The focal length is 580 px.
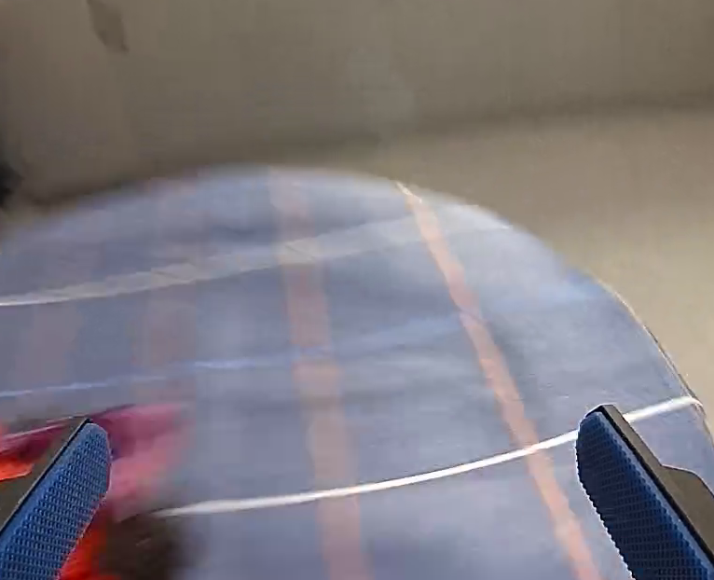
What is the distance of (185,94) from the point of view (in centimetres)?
164.0

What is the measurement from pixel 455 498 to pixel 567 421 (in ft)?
0.210

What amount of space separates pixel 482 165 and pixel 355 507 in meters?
1.581

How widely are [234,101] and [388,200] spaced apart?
1.428 m

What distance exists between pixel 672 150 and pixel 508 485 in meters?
1.824

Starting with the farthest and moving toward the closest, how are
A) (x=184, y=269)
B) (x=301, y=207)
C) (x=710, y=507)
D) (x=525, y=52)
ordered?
(x=525, y=52) > (x=301, y=207) > (x=184, y=269) > (x=710, y=507)

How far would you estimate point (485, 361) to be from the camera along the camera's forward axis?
0.288m

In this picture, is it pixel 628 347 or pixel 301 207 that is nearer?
pixel 628 347

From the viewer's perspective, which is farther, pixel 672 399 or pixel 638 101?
pixel 638 101

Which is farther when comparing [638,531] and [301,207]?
[301,207]

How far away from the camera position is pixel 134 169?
1768 mm

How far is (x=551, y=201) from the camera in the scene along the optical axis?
59.61 inches

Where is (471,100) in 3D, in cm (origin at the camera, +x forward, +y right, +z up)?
(178.3, 37.6, 61.3)

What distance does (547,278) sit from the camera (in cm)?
32.4

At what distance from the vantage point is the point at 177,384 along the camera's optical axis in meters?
0.302

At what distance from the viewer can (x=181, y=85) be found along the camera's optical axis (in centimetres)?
162.0

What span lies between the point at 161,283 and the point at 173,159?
5.032 feet

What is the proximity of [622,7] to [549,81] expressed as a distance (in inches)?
14.84

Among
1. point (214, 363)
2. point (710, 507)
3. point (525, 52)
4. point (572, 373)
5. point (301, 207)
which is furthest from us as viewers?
point (525, 52)

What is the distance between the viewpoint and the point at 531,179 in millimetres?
1604

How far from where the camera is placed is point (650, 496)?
0.081 m

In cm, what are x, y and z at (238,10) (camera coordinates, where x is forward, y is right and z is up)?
(150.4, -34.1, 80.5)

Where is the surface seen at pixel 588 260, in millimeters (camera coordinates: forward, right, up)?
(1316, 561, 66)
